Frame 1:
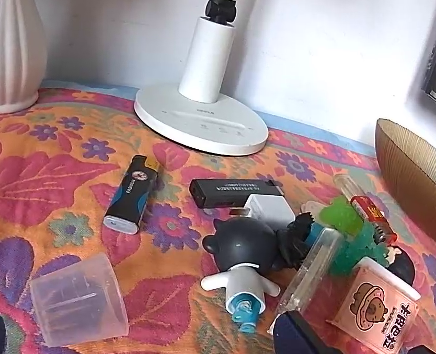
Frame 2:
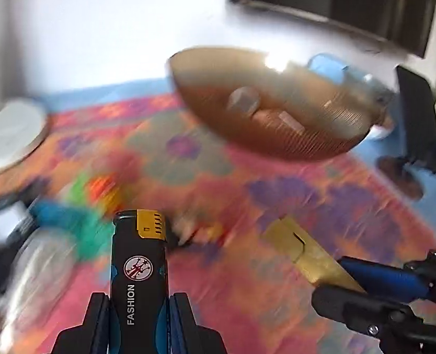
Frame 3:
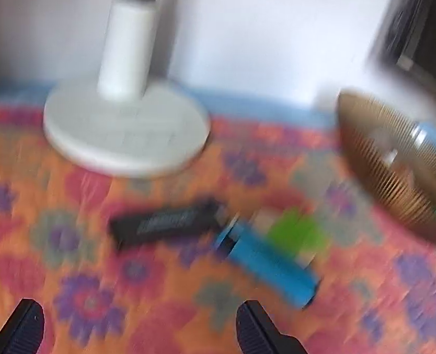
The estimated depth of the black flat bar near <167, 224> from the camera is 206 mm.
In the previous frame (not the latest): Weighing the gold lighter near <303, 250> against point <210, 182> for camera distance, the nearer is the gold lighter near <303, 250>.
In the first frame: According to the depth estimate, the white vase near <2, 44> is 229 mm from the camera.
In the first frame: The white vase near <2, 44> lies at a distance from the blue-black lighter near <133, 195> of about 194 mm.
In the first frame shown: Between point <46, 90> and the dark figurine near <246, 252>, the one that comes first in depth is the dark figurine near <246, 252>.
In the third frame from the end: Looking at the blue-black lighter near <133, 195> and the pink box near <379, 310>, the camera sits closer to the pink box.
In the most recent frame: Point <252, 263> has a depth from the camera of 211 mm.
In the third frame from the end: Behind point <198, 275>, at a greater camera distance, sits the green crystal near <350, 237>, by 45 mm.
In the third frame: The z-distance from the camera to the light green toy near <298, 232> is 223 mm.
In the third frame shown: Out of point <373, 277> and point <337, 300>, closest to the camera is point <337, 300>.
